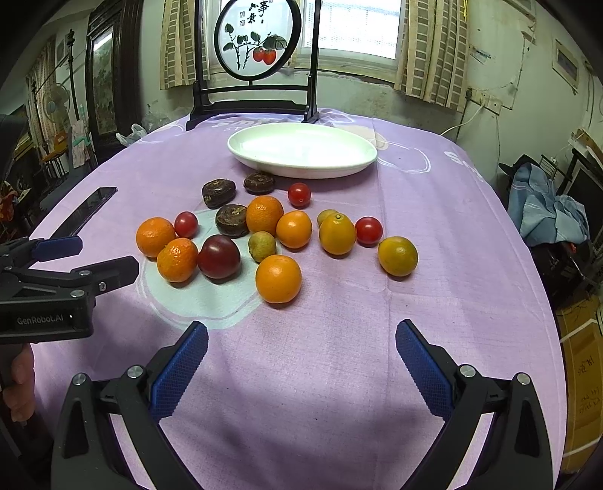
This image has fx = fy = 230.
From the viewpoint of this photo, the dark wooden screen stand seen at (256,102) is 532 mm away.
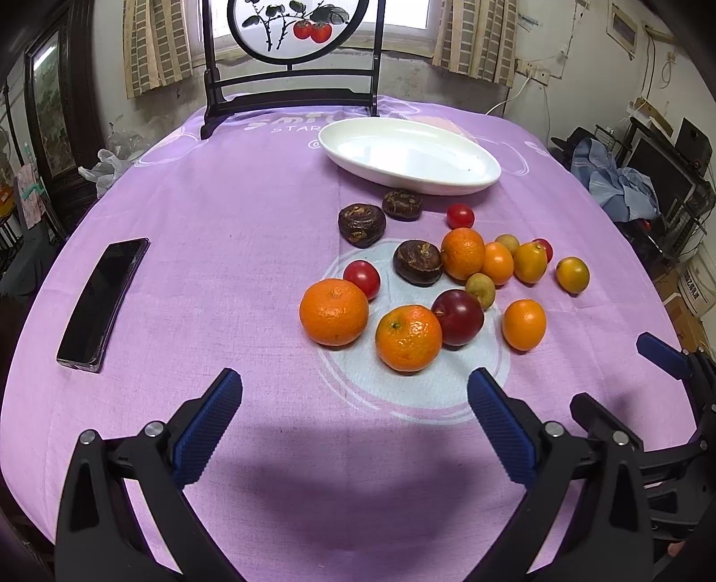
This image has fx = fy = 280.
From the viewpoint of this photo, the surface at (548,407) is 159 mm away.
